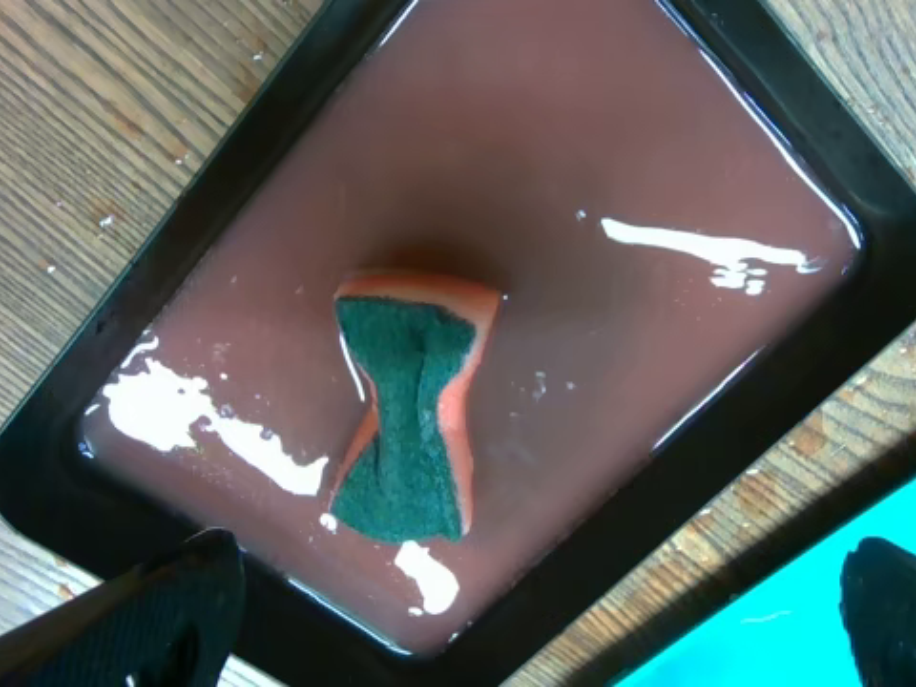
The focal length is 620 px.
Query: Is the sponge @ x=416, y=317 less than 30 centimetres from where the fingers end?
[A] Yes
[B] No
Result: A
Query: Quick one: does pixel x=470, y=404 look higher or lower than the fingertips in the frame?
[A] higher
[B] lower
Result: A
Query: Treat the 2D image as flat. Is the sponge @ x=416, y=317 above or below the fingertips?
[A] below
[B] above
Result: B
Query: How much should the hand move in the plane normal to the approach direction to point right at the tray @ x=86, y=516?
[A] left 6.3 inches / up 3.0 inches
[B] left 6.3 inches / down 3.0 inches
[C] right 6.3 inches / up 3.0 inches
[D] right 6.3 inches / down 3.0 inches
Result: B
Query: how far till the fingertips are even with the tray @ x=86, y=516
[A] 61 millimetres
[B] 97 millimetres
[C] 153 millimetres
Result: B
